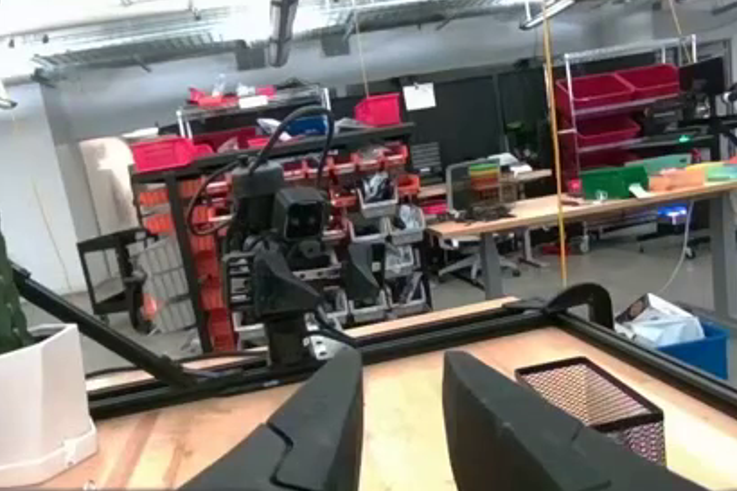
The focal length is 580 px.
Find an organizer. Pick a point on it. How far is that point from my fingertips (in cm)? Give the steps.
Where the fingertips would meet: at (400, 373), depth ~ 10.9 cm
Organizer: at (576, 385), depth ~ 40.5 cm
Forward = object depth - fingertip depth = 40.5 - 10.9 = 29.6 cm
Right of the fingertips ~ 15.2 cm
Down from the fingertips ~ 5.9 cm
Straight-line distance = sqrt(forward**2 + right**2 + down**2) = sqrt(29.6**2 + 15.2**2 + 5.9**2) = 33.8 cm
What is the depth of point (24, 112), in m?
4.86
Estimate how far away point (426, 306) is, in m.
2.43
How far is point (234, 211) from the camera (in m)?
0.67
